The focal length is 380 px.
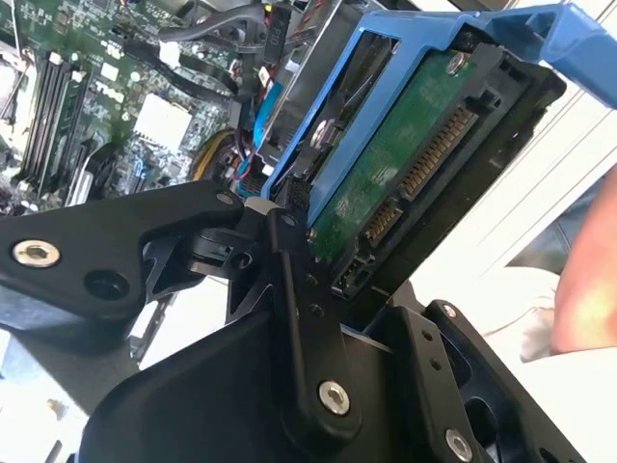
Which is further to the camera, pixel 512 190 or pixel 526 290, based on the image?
pixel 526 290

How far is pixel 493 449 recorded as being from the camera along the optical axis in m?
0.090

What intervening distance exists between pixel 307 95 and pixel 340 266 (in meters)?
0.161

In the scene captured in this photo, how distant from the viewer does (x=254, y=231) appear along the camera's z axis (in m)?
0.110

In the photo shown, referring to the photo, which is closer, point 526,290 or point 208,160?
point 208,160

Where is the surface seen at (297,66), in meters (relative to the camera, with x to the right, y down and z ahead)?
(-0.007, -0.116, 0.268)

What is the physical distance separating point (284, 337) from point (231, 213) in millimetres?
42

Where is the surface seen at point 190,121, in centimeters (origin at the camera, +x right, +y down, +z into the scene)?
(-11.5, -10.8, 37.3)

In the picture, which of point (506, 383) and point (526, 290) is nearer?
point (506, 383)

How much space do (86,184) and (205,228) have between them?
0.973 ft

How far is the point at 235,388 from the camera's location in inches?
2.57

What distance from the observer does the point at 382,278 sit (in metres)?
0.108

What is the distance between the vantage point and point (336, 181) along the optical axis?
0.129 meters

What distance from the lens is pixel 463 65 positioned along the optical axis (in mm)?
92

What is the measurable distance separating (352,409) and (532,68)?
79 millimetres

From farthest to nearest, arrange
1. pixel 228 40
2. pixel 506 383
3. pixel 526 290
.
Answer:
1. pixel 526 290
2. pixel 228 40
3. pixel 506 383

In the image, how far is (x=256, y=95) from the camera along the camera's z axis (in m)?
0.299

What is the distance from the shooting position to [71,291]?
0.201ft

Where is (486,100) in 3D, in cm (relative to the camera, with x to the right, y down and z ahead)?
(4.1, -3.0, 8.6)

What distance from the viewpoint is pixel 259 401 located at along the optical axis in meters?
0.065

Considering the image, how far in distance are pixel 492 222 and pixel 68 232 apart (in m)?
0.480

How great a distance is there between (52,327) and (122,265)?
0.015m

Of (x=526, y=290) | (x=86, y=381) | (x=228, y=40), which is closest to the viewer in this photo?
(x=86, y=381)
